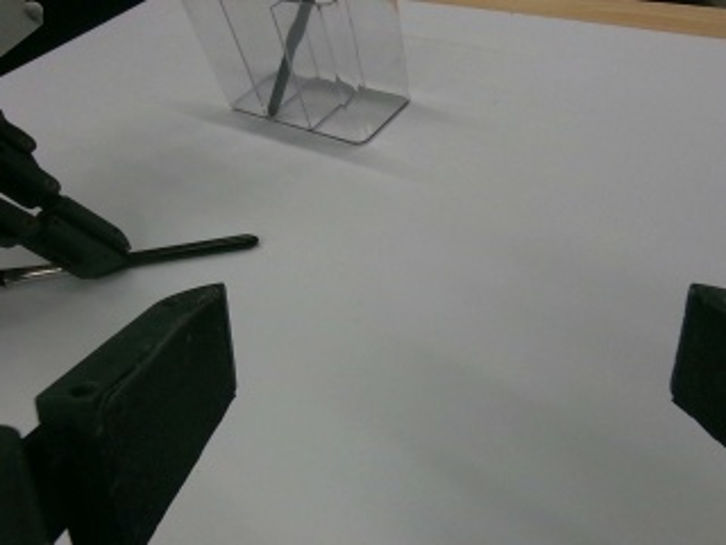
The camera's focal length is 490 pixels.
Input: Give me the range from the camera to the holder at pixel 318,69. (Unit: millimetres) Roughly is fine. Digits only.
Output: 281
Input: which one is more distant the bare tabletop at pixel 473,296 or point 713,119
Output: point 713,119
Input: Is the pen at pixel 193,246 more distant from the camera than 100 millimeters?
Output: Yes
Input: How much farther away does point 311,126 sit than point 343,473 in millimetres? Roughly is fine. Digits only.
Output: 145
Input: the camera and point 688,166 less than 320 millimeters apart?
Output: Yes
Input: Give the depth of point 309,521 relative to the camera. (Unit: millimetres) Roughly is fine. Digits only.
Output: 171
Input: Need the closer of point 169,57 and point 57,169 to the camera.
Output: point 57,169
